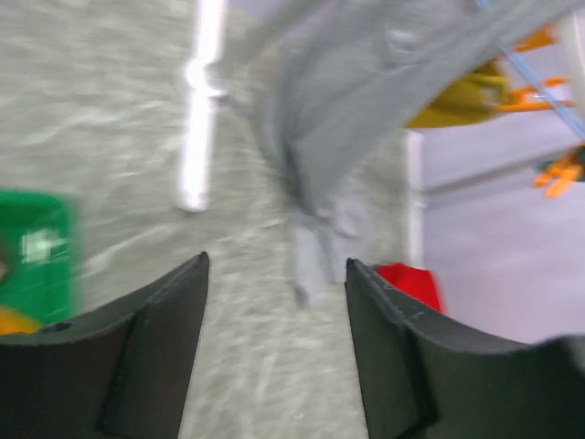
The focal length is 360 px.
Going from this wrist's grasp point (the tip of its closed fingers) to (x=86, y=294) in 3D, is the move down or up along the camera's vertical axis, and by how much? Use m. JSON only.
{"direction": "down", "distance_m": 0.055}

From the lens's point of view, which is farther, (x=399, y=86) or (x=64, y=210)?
(x=399, y=86)

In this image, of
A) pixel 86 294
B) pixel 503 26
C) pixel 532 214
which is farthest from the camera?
pixel 532 214

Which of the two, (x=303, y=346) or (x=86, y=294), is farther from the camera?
(x=303, y=346)

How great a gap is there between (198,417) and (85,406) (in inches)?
15.67

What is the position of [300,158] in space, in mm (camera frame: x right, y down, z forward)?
(13, -87, 497)

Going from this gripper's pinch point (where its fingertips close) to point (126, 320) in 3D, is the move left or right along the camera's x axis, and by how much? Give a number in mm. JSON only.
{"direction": "left", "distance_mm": 32}

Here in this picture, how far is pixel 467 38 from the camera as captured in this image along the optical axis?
301 millimetres

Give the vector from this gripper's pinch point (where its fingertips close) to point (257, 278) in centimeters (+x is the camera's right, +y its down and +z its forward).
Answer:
(-4.2, 6.2, 35.6)

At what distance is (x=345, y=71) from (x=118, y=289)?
0.346 metres

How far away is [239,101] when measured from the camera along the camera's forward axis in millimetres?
549

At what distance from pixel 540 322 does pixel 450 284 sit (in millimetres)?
189

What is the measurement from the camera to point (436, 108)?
382mm

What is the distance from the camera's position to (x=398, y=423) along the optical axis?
80 millimetres

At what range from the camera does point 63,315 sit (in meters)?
0.291

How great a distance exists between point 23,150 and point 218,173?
8.67 inches

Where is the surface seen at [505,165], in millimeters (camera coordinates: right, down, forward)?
(477, -124, 788)

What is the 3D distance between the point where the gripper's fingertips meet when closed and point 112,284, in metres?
0.291

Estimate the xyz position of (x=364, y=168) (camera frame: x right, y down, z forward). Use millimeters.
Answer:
(155, -113, 760)

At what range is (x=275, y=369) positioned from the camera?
0.495m

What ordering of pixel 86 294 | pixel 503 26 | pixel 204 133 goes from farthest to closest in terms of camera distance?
1. pixel 204 133
2. pixel 86 294
3. pixel 503 26

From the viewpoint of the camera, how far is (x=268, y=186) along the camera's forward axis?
556 mm

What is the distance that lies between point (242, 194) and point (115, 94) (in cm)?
20.2

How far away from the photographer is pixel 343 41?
1.315ft

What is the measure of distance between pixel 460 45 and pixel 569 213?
1.886ft

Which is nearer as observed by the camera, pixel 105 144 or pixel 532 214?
pixel 105 144

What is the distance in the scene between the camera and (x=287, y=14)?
375 mm
